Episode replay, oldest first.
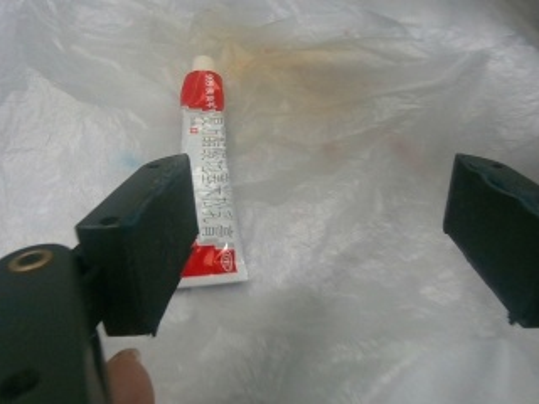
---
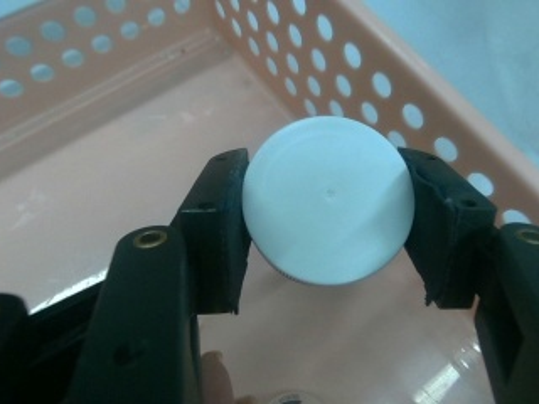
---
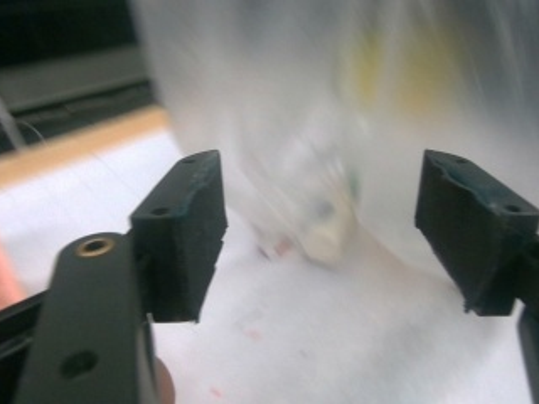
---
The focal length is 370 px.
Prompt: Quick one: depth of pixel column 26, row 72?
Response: 57.6 inches

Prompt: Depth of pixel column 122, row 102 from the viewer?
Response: 71.6 inches

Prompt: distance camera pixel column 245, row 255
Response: 12.1 inches

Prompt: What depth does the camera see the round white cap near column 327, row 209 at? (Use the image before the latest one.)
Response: 3.0 inches

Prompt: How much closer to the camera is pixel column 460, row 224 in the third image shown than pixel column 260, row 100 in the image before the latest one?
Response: 4.3 inches

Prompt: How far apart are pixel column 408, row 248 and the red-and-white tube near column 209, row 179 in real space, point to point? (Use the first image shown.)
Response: 3.9 inches

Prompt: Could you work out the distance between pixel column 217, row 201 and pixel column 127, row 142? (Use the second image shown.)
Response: 5.2 inches

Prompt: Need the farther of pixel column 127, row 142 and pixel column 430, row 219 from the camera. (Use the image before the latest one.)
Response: pixel column 127, row 142

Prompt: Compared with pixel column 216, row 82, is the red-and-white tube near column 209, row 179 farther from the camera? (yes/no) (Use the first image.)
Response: no

